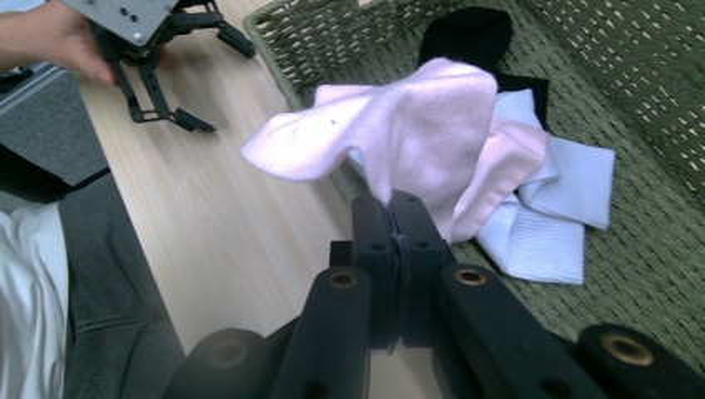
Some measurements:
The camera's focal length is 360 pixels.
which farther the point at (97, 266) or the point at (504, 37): The point at (97, 266).
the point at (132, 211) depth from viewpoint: 14.4 in.
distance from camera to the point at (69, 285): 16.5 in.
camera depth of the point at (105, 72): 12.3 in.
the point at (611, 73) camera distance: 12.1 in.
